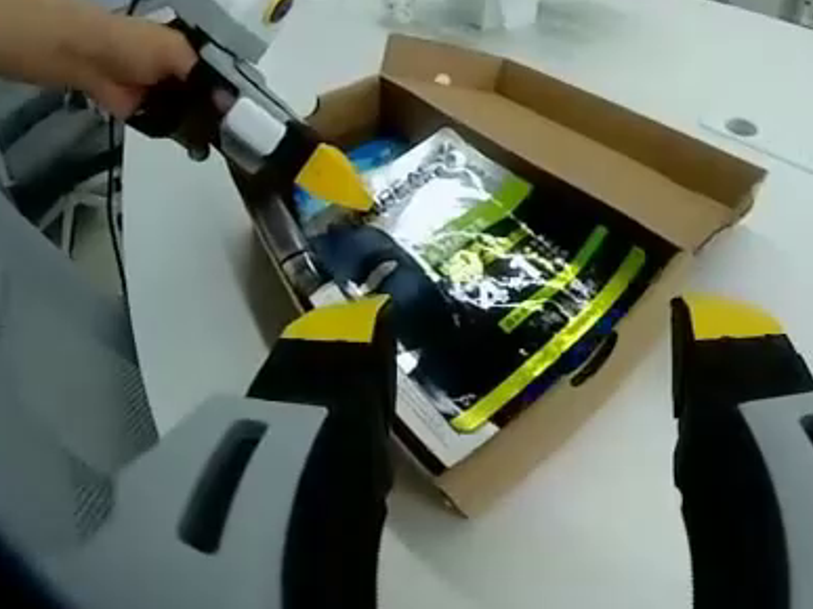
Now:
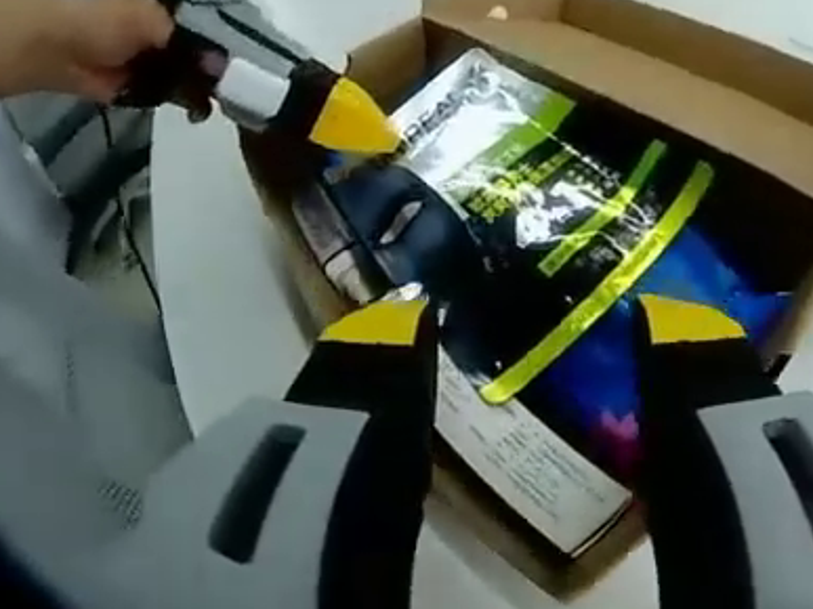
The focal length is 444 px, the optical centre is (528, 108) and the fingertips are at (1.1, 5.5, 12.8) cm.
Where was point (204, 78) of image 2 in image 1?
[213, 112]
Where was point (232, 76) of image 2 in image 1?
[238, 112]
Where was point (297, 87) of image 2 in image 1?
[291, 134]
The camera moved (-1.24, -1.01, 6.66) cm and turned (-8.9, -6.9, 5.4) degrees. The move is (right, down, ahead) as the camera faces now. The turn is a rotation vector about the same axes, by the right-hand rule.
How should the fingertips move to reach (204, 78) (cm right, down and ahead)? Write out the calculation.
In image 1: (213, 112)
Lens distortion: too large to triangulate
Depth by eye ≈ 16.5 cm
Right of the camera ≈ -15.0 cm
Down from the camera ≈ -1.4 cm
Offset = (right, down, depth) − fingertips = (-15.0, -1.4, 16.5) − (1.1, 5.5, 12.8) = (-16.1, -6.9, 3.7) cm
Is that point where the fingertips would close? no
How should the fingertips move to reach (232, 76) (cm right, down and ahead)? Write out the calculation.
In image 1: (238, 112)
Lens distortion: too large to triangulate
Depth by eye ≈ 16.1 cm
Right of the camera ≈ -12.9 cm
Down from the camera ≈ -1.4 cm
Offset = (right, down, depth) − fingertips = (-12.9, -1.4, 16.1) − (1.1, 5.5, 12.8) = (-14.0, -6.9, 3.3) cm
Is that point where the fingertips would close? no
